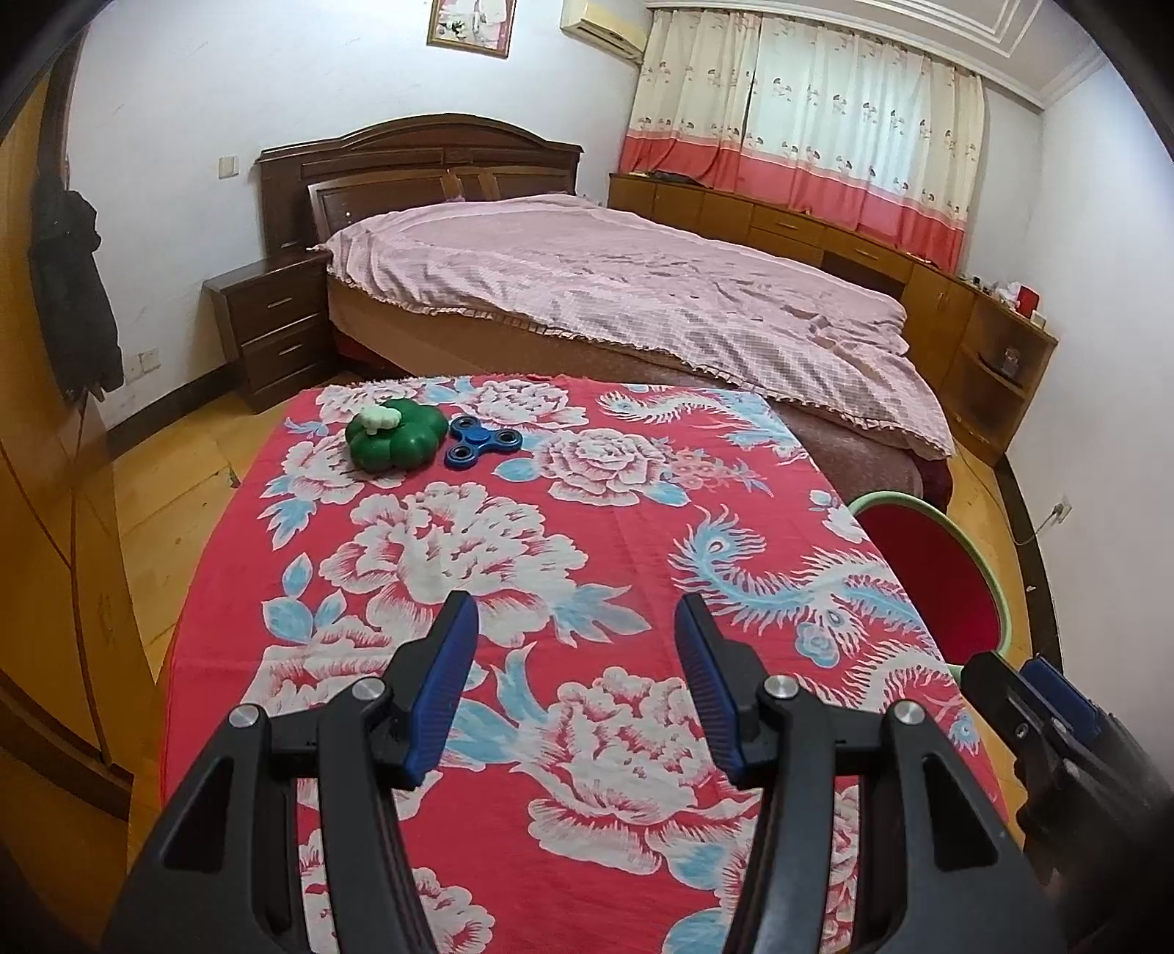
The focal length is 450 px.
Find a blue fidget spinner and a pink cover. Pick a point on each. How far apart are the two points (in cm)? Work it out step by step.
Blue fidget spinner: at (485, 445), depth ≈ 38.9 cm
Pink cover: at (624, 294), depth ≈ 96.1 cm
Offset across the image ≈ 43.9 cm
Depth offset = 96.1 - 38.9 = 57.2 cm
Straight-line distance = √(offset across the image² + depth offset²) = √(43.9² + 57.2²) = 72.1 cm
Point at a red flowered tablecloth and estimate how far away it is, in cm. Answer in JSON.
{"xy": [529, 558], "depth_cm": 30.5}
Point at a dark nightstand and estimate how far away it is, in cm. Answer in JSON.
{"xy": [268, 338], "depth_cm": 126.5}
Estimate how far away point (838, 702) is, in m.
0.227
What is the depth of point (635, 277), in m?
1.211
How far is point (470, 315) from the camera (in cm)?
103.0
